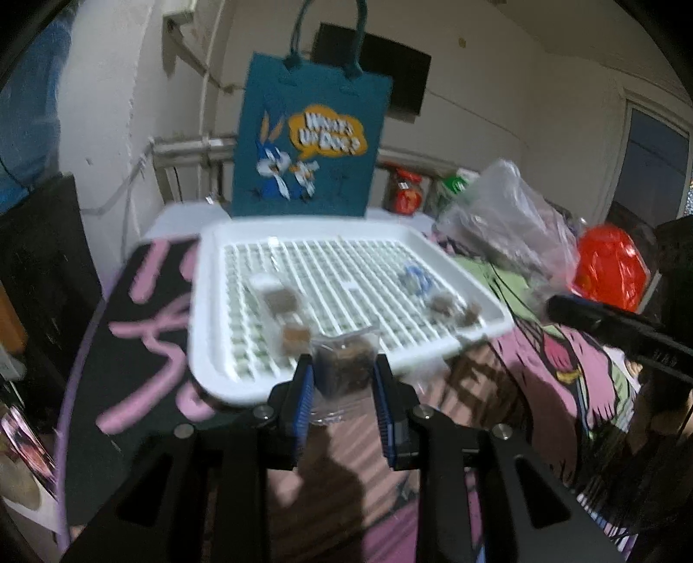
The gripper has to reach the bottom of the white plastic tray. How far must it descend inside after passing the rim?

Approximately 27 millimetres.

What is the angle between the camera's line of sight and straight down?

Approximately 57 degrees.

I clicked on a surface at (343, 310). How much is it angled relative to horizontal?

Approximately 1 degree.

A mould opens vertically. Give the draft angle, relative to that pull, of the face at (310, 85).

Approximately 4 degrees.

